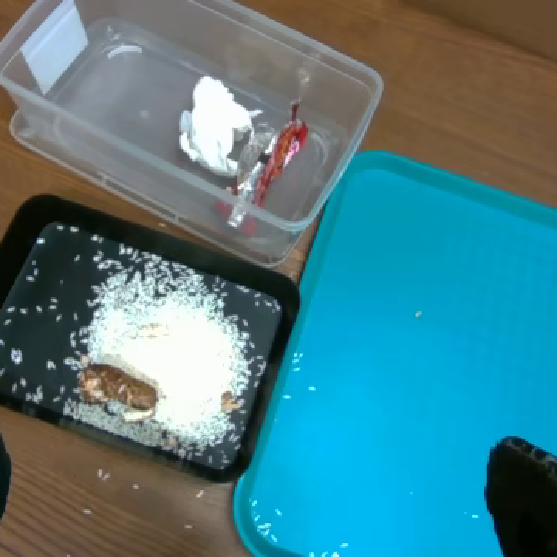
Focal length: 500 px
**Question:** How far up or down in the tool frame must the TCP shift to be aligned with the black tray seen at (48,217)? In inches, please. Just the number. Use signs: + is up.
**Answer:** -3.4

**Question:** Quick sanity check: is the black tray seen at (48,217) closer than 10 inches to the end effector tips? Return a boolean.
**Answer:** False

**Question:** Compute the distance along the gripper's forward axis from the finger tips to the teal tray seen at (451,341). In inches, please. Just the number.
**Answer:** 13.4

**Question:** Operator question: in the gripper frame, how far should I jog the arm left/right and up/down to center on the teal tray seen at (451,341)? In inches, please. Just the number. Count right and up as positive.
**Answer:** [7.6, -7.6]

